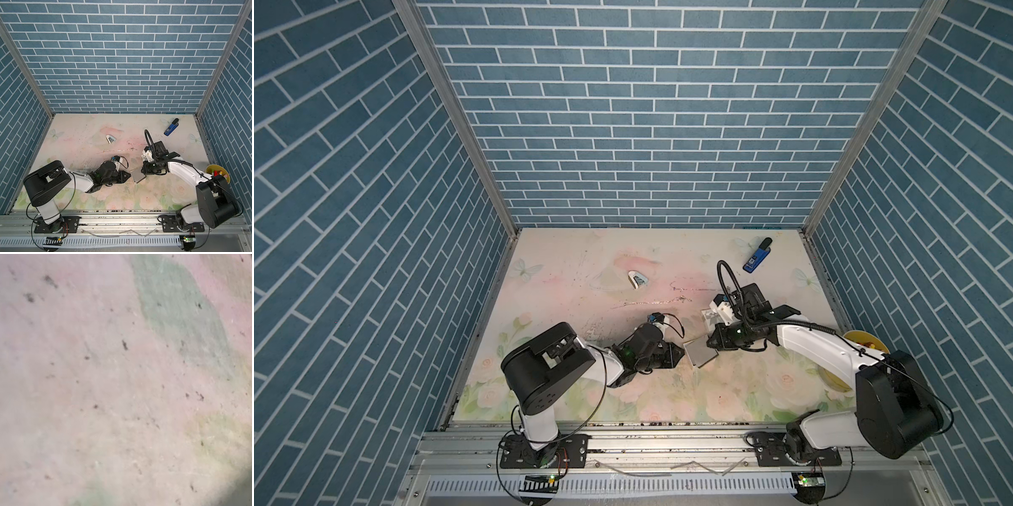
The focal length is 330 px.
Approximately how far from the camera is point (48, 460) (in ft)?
0.28

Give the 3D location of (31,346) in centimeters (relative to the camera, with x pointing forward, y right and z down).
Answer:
(9.4, -2.1, -0.6)

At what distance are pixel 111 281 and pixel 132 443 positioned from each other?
4.5cm

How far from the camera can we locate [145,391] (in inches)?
4.09

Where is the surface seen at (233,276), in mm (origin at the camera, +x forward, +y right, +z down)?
(139, 44, -40)

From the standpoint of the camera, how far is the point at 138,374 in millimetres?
105

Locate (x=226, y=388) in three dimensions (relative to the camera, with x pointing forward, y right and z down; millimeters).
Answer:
(120, 36, 2)

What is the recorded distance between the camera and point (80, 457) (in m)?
0.09

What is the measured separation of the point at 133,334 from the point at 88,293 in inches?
0.59

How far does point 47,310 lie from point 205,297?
2.25 inches

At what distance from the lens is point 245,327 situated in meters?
0.13

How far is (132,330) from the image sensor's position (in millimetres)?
108

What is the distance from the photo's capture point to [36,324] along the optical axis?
0.315ft

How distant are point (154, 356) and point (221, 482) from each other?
0.04 metres

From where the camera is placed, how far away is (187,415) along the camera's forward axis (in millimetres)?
108

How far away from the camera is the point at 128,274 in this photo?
114 millimetres

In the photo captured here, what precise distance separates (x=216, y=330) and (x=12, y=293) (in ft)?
0.21
